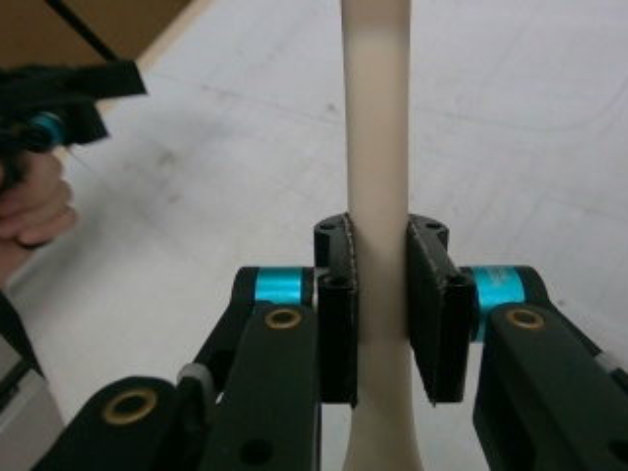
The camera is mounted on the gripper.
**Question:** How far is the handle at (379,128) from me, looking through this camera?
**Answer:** 8.4 cm

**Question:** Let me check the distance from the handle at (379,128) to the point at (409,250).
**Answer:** 2.6 cm

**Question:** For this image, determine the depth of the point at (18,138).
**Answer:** 22.7 cm

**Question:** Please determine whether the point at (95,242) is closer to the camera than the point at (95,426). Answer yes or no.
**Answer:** no

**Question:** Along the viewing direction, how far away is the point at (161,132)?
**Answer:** 39.6 cm

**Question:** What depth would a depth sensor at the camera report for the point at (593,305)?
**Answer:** 15.4 cm

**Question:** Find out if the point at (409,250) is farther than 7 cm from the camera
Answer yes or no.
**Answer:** yes

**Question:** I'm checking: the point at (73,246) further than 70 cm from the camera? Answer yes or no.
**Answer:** no

